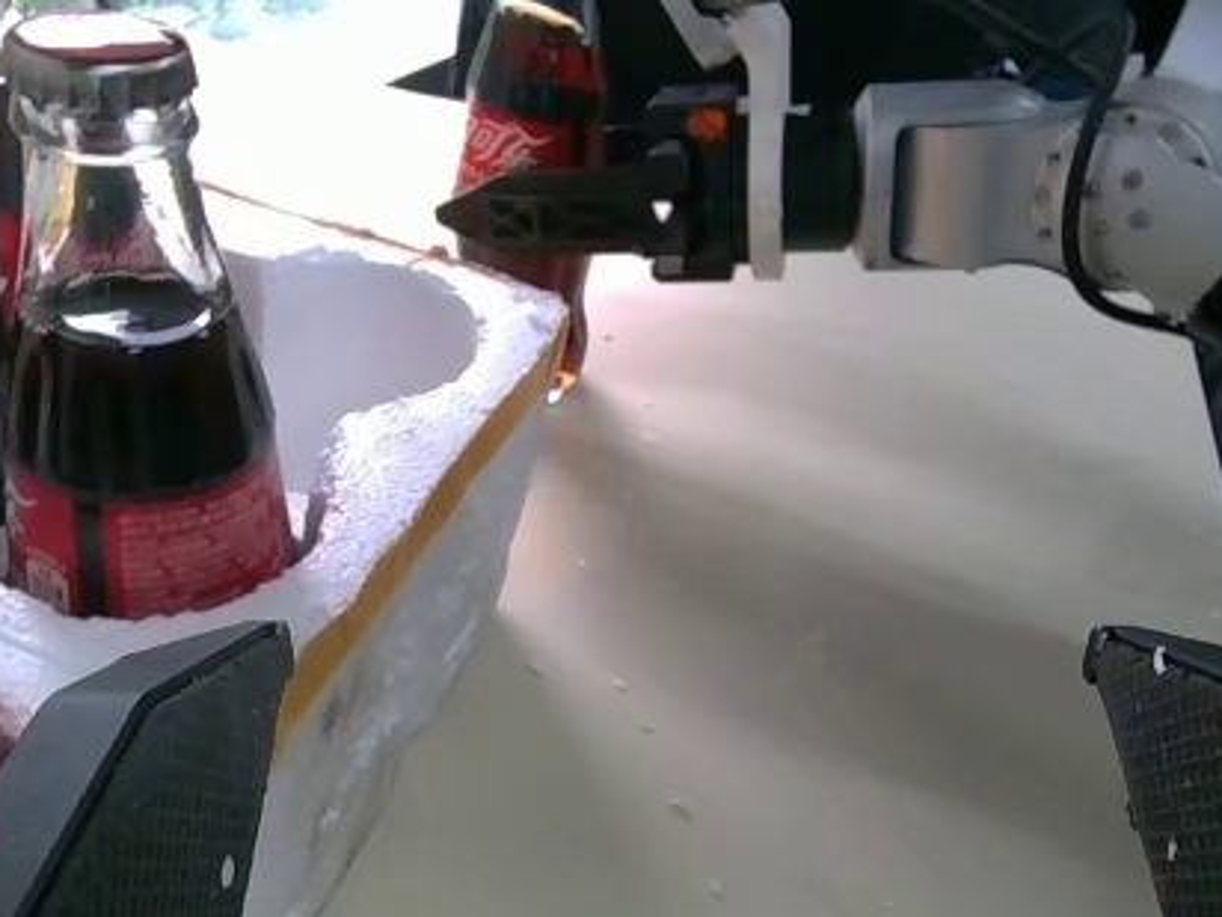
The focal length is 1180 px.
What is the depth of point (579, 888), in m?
0.283
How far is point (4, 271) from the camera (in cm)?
27.0
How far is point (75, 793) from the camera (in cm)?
6.8
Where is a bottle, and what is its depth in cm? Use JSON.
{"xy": [140, 413], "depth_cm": 19.2}
